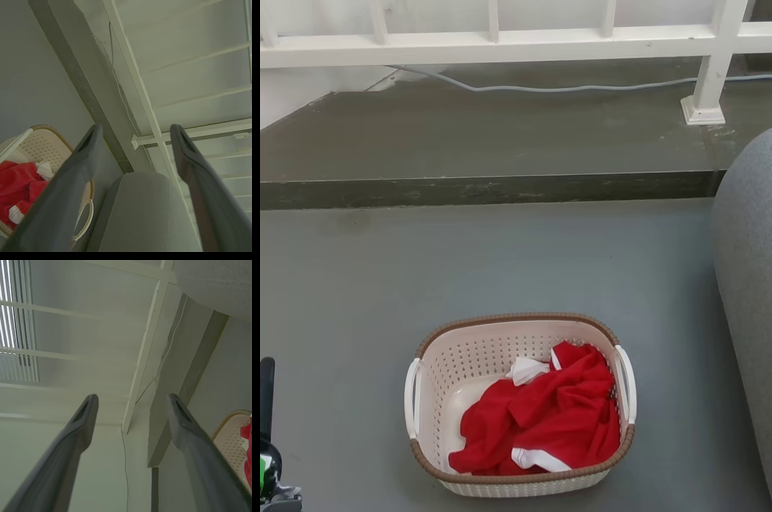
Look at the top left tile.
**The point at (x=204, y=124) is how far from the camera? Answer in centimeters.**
108.0 cm

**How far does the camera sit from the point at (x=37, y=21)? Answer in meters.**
0.609 m

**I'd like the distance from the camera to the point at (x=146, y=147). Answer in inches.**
49.5 in

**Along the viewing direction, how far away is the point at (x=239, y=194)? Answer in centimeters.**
112.6 cm

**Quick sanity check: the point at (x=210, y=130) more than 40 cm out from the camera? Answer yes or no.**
yes

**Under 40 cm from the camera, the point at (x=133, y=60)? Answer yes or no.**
no

